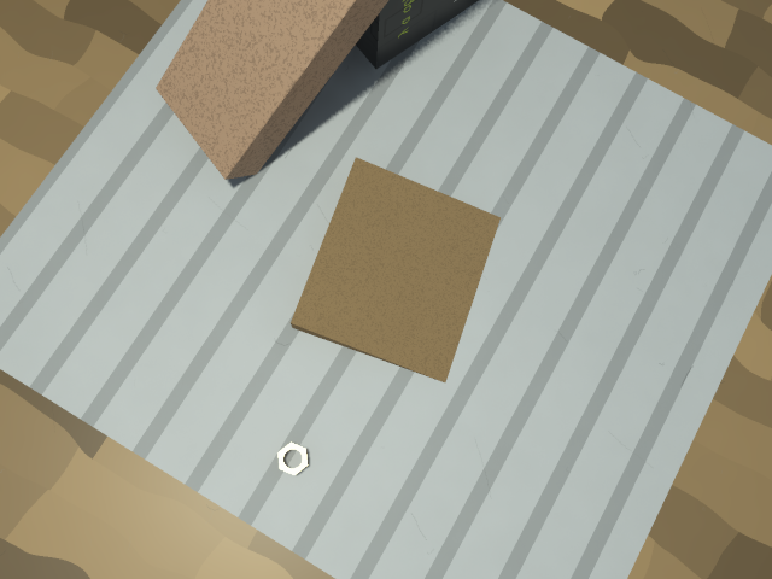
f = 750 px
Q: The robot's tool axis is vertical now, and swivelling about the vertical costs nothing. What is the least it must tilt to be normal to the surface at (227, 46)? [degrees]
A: approximately 44 degrees
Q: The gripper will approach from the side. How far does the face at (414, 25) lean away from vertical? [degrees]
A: approximately 0 degrees
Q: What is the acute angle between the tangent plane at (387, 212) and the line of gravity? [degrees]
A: approximately 81 degrees
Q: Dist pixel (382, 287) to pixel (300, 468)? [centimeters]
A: approximately 11.5 centimeters
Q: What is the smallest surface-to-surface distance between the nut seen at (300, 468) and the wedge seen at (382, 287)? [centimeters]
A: approximately 6.3 centimeters
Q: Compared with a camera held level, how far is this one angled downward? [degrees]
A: approximately 76 degrees
